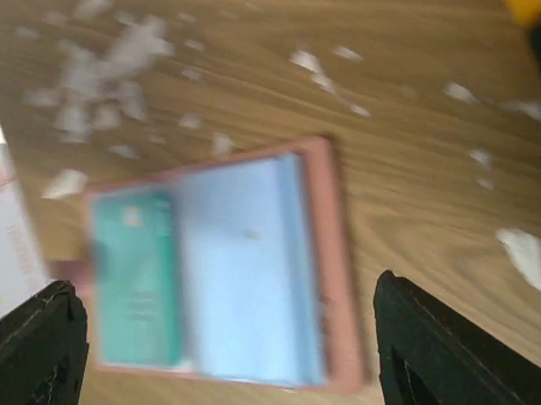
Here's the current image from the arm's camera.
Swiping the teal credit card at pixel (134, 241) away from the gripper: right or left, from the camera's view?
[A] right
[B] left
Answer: B
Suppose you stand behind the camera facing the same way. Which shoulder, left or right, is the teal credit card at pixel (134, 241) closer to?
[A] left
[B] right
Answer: A
